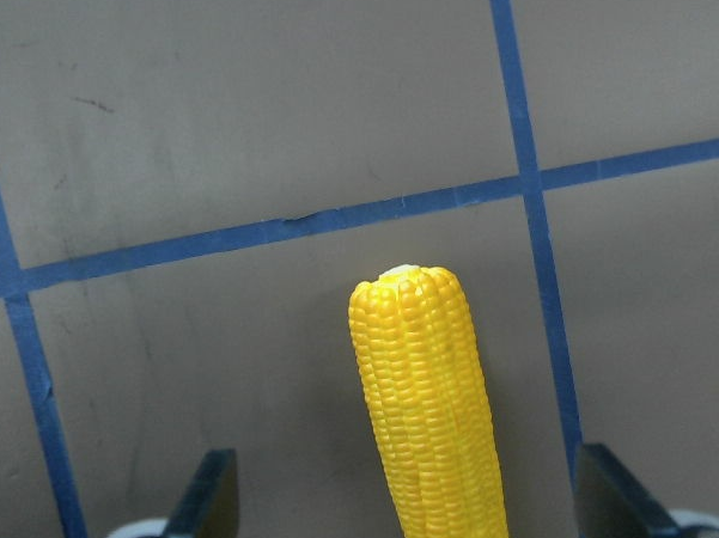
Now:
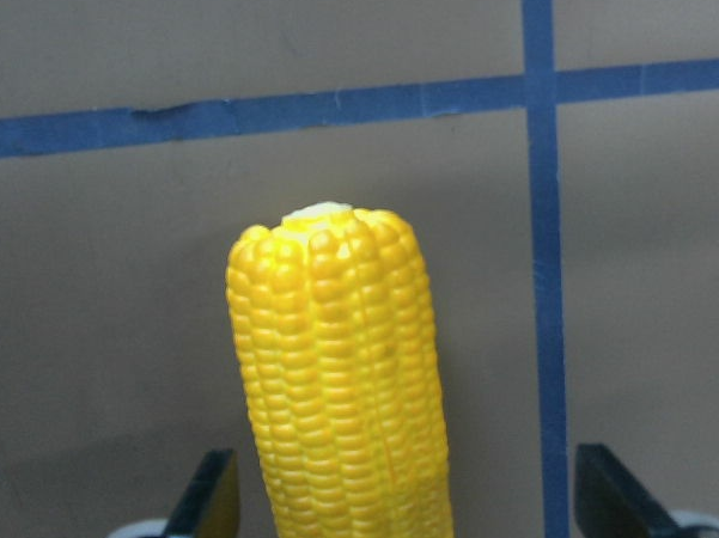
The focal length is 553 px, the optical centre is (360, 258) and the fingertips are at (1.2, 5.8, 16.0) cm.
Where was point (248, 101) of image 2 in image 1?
[350, 208]
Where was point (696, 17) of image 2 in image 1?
[630, 127]
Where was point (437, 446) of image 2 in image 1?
[484, 410]
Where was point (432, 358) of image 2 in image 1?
[475, 354]
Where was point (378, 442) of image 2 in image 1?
[447, 404]
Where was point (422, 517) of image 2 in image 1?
[479, 455]
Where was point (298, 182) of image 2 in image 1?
[383, 254]
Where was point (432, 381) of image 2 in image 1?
[476, 369]
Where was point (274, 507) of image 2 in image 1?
[384, 456]
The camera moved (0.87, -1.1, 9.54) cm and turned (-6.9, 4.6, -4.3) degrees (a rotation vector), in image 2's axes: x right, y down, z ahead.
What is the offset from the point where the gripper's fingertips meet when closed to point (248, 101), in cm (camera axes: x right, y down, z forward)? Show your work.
In image 1: (350, 208)
Lens distortion: small
Corrected for the turn = (350, 208) rotated by (6.9, -4.6, 4.3) degrees = (311, 137)
Shift in x = 311 - 248 = 63 px
Pixels from centre = 311 - 360 = -49 px
Depth = (focal length · move right - pixels from centre · move ahead) / shift = (553 · 0.87 - (-49) · 9.54) / 63 = (481.11 - (-467.46)) / 63 = 948.57 / 63 = 15.1 cm
Right of the camera = (x - centre x) · depth / focal length = (248 - 360) · 15.1 / 553 = -3.1 cm
Down from the camera = (y - centre y) · depth / focal length = (101 - 258) · 15.1 / 553 = -4.3 cm
Offset = (right, down, depth) - fingertips = (-3.1, -4.3, 15.1) - (1.2, 5.8, 16.0) = (-4.3, -10.1, -0.9) cm
Between the fingers? no
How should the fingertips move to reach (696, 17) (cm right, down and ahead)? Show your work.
In image 1: (630, 127)
Lens distortion: small
Corrected for the turn = (630, 127) rotated by (6.9, -4.6, 4.3) degrees = (596, 80)
Shift in x = 596 - 696 = -100 px
Pixels from centre = 596 - 360 = 236 px
Depth = (focal length · move right - pixels from centre · move ahead) / shift = (553 · 0.87 - 236 · 9.54) / (-100) = (481.11 - 2251.44) / (-100) = -1770.33 / (-100) = 17.7 cm
Right of the camera = (x - centre x) · depth / focal length = (696 - 360) · 17.7 / 553 = 10.8 cm
Down from the camera = (y - centre y) · depth / focal length = (17 - 258) · 17.7 / 553 = -7.7 cm
Offset = (right, down, depth) - fingertips = (10.8, -7.7, 17.7) - (1.2, 5.8, 16.0) = (9.6, -13.5, 1.7) cm
Between the fingers? no
